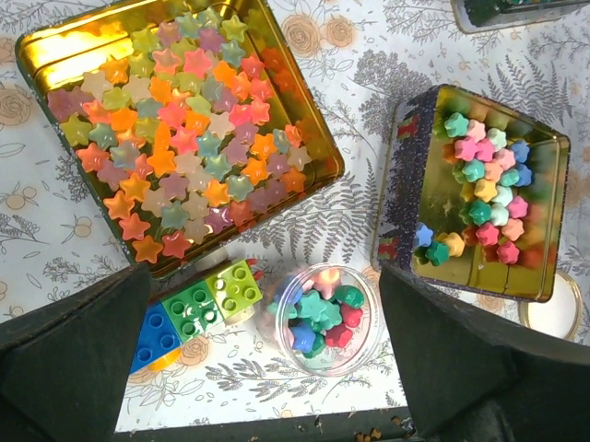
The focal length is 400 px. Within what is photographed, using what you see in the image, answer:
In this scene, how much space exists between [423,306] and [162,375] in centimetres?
25.0

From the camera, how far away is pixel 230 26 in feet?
1.041

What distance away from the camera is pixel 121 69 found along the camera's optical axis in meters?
0.283

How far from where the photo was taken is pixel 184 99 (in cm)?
29.9

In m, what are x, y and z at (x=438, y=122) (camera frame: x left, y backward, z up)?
(-0.142, -0.406, 0.098)

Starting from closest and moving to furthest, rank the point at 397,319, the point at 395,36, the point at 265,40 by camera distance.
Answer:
the point at 397,319 < the point at 265,40 < the point at 395,36

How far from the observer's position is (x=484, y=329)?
8.7 cm

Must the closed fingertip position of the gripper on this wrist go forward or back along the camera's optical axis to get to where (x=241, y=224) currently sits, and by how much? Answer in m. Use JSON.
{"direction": "forward", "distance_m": 0.169}

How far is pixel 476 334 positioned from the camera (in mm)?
85

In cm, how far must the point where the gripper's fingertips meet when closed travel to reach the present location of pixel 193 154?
18.2

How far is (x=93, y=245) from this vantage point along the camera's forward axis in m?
0.280

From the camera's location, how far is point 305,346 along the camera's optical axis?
31.1 centimetres

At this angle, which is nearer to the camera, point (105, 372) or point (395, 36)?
point (105, 372)

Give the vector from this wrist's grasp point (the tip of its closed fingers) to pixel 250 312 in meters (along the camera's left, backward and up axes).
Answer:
(0.022, -0.153, -0.050)

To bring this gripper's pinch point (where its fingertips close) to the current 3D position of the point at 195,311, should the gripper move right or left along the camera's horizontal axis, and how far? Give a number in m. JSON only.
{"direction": "left", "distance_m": 0.054}

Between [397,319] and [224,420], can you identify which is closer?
[397,319]

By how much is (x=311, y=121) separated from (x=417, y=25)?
0.188 meters

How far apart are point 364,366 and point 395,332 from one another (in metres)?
0.254

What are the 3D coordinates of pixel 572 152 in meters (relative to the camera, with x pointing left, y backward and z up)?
(-0.330, -0.493, 0.082)

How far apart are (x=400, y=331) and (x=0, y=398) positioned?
0.346 feet

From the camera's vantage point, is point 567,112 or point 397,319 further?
point 567,112

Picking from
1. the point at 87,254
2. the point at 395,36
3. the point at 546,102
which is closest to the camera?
the point at 87,254

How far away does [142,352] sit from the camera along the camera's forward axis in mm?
245

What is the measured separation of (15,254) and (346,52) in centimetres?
32.1

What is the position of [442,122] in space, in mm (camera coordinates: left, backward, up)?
(-147, -408, 99)

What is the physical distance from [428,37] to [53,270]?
0.404 m

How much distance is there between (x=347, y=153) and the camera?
368mm
